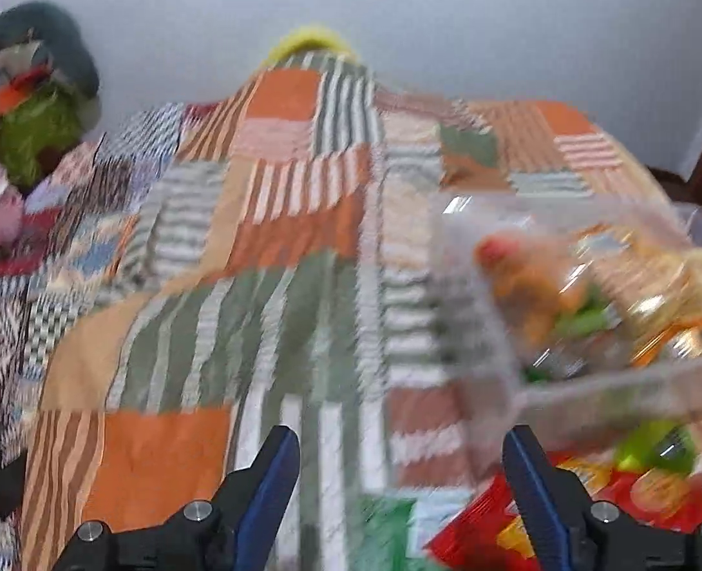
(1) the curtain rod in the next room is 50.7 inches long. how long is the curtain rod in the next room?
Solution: 50.7 inches
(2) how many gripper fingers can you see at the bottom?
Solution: there are two gripper fingers.
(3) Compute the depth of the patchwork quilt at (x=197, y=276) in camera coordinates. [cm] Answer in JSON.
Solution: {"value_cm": 35.7}
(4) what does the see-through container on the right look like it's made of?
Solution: it looks like it's made of clear plastic.
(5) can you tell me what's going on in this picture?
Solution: a black and blue gripper is reaching over a patchwork cloth, with a clear bin of wrapped items and some shiny packets on the right.
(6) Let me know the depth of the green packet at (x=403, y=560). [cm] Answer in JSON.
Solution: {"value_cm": 15.4}
